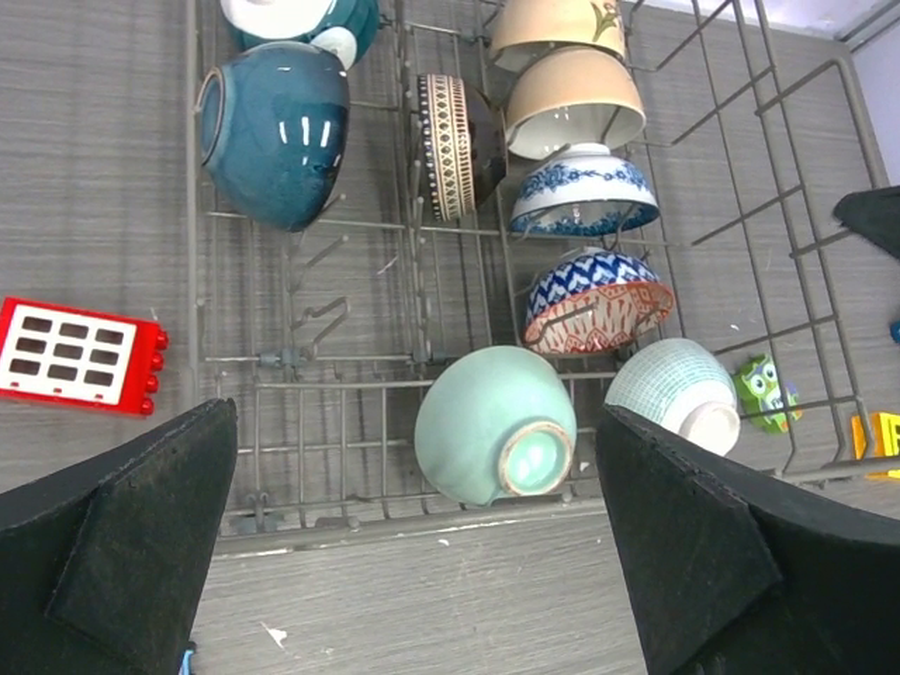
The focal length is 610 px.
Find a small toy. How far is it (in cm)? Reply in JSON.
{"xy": [71, 357], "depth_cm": 39.2}
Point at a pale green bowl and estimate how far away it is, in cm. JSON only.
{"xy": [497, 425], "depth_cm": 38.7}
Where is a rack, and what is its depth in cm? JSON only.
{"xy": [339, 308], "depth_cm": 49.4}
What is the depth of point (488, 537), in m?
0.485
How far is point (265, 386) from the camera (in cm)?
36.6
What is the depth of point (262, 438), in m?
0.449
